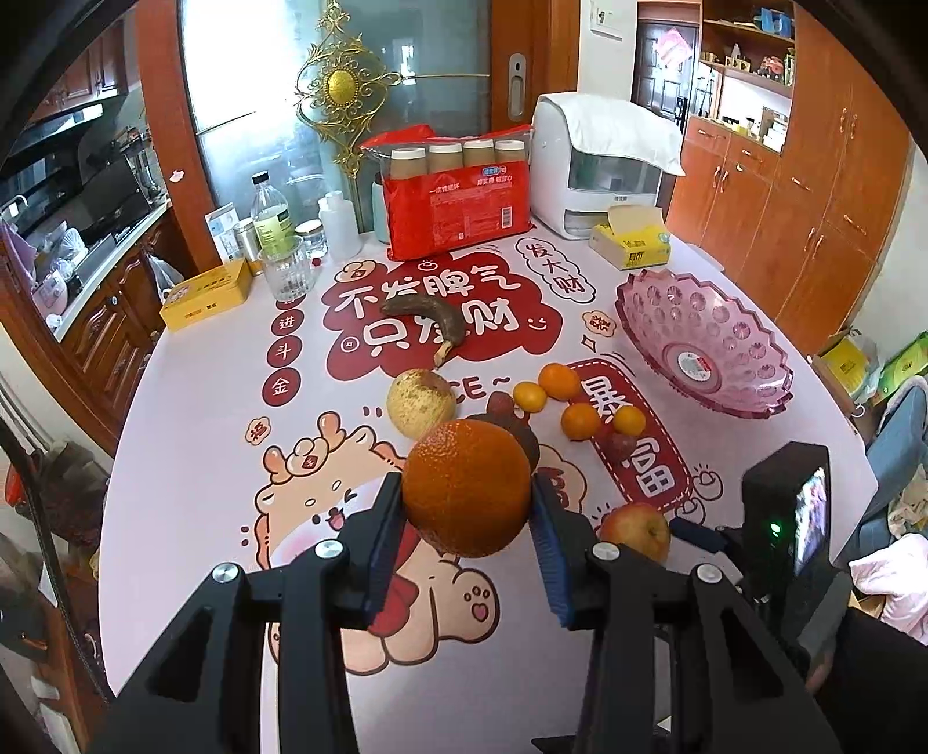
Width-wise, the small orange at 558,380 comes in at 5 cm.
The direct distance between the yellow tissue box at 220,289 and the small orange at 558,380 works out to 57 cm.
